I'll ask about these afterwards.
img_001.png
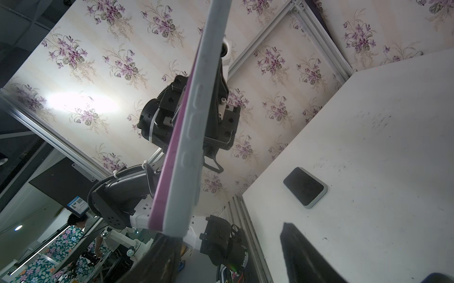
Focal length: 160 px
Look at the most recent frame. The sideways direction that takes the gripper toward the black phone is right.
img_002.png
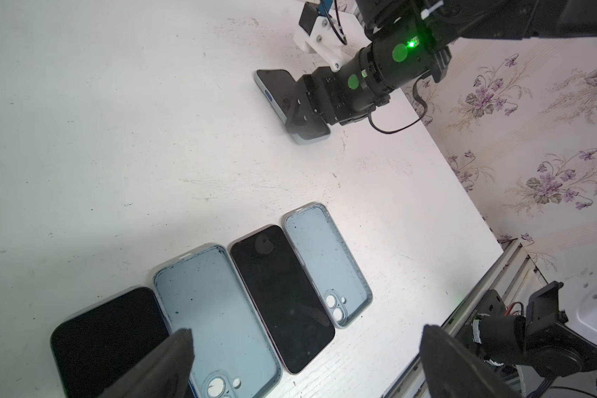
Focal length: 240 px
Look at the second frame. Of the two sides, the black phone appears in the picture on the left.
